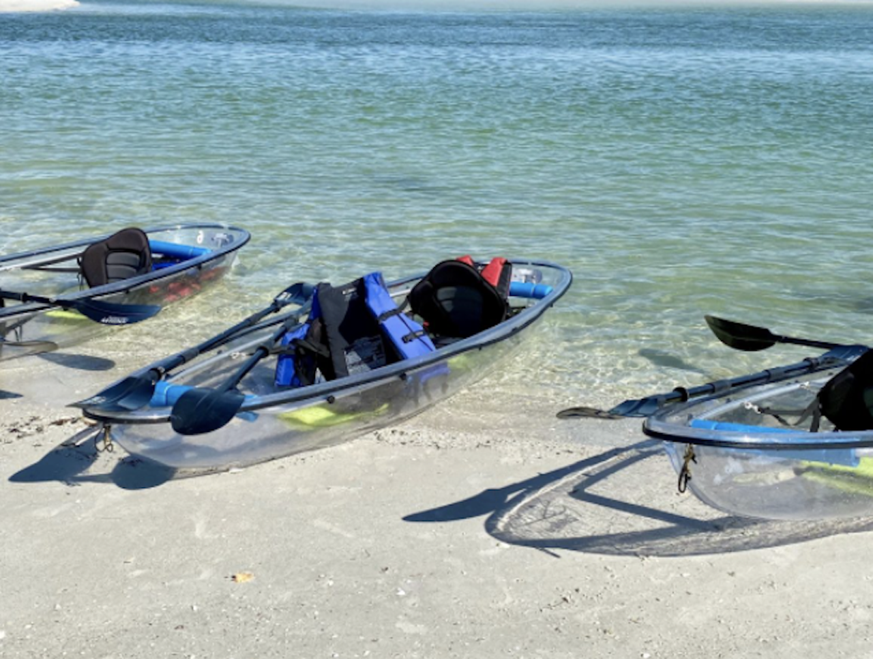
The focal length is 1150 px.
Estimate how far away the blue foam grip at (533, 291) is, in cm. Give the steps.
Opposite edges: (509, 288), (550, 292)
Physical size: about 31.2 cm
Size in the image = sqrt((550 - 509)^2 + (292 - 288)^2) = 41 px
Distance = focal length * physical size / size in the image = 1150 * 31.2 / 41 = 875.1 cm
